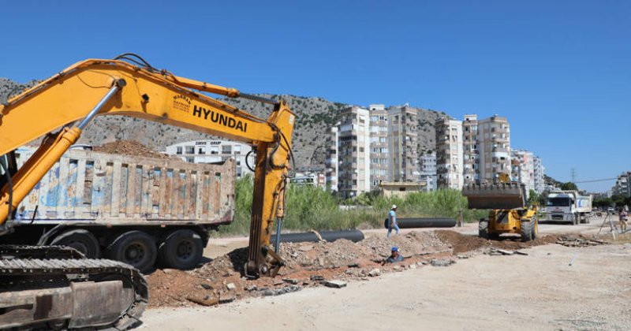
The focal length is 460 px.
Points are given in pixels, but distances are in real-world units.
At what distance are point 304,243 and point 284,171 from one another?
120 inches

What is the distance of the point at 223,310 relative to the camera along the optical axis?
24.7 feet

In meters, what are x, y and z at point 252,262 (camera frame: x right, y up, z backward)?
(-1.31, -2.02, -9.55)

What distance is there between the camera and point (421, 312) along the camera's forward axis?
7488 mm

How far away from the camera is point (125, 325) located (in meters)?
6.07

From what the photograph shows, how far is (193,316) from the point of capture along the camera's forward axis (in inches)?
278

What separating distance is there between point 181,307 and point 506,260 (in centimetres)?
1075

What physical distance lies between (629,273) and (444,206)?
2575 cm

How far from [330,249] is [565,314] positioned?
596 centimetres

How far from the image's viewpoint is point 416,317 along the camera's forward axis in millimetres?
7152

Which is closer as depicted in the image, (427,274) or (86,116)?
(86,116)

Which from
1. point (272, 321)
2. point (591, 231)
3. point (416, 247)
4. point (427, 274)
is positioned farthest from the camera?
point (591, 231)

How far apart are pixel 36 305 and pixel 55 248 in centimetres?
137

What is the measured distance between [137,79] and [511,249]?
49.9 ft

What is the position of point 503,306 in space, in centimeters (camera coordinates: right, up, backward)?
(328, -246, -793)

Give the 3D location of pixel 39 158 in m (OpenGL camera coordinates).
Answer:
(-3.32, 0.09, -5.49)

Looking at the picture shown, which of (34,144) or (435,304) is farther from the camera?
(34,144)

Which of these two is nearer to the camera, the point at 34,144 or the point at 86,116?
the point at 86,116

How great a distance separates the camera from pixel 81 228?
32.4ft

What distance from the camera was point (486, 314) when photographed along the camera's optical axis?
736 centimetres

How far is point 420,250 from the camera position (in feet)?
49.3

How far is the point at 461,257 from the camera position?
1462cm

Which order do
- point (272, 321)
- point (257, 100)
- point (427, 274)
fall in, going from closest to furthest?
point (272, 321)
point (257, 100)
point (427, 274)
